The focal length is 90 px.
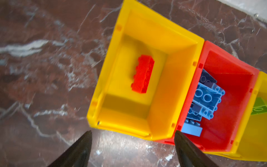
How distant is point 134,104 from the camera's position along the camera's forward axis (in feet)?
0.661

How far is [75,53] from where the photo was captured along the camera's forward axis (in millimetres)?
174

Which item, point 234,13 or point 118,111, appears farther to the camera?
point 234,13

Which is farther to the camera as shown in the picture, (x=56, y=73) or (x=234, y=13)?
(x=234, y=13)

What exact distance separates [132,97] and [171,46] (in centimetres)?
11.8

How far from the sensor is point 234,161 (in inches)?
11.24

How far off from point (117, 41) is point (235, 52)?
0.313m

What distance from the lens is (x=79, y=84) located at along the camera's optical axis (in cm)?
18.0

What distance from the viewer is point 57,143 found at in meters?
0.184

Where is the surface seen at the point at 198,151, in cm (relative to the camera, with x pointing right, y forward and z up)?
(4.6, 6.6, -4.5)

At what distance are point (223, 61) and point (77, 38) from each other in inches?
10.07

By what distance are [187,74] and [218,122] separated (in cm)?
13.5

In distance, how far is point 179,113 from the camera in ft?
0.449

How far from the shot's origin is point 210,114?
7.24 inches

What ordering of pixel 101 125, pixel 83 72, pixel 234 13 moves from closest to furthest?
pixel 101 125
pixel 83 72
pixel 234 13

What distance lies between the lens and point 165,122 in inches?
5.81

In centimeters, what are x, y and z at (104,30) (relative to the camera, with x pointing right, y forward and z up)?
(-5.4, 17.9, 9.3)

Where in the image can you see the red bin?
[231, 65]
